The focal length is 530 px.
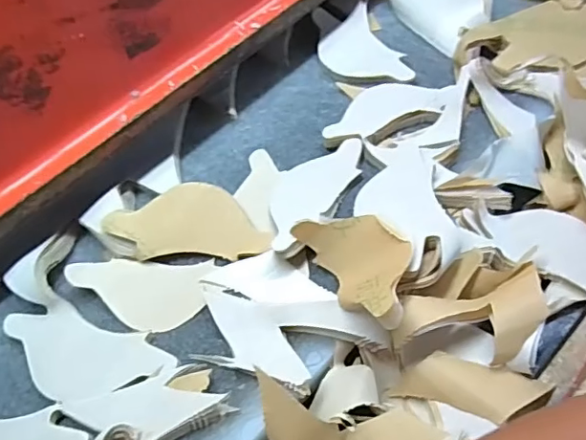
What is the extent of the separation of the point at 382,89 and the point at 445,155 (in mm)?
123

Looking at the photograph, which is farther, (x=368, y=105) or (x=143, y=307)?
(x=368, y=105)

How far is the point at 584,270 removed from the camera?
0.477 meters

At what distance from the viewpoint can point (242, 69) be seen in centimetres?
64.9

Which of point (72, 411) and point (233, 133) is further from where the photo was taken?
point (233, 133)

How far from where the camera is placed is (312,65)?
2.204 feet

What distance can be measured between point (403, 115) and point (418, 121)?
18mm

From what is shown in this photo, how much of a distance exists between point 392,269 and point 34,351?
0.326 metres

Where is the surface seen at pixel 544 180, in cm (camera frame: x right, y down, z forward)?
(26.2, -4.0, 54.3)

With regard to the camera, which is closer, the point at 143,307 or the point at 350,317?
the point at 350,317

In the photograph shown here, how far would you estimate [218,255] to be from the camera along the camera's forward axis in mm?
524

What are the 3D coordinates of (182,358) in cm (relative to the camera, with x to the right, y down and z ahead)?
(-9.7, 12.4, 47.5)

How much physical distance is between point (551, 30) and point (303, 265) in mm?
423

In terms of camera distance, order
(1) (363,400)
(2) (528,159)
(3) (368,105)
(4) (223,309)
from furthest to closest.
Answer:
1. (3) (368,105)
2. (2) (528,159)
3. (4) (223,309)
4. (1) (363,400)

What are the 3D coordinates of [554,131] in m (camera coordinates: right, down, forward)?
(0.294, -0.098, 0.588)

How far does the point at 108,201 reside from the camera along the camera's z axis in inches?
21.63

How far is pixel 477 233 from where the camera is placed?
0.509 m

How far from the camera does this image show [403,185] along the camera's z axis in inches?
20.63

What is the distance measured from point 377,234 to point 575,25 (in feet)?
1.337

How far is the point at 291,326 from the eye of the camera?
1.556 feet

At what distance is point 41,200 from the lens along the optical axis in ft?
1.648

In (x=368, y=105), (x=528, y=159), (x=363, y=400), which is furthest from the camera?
(x=368, y=105)

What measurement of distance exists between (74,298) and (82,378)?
0.090 m
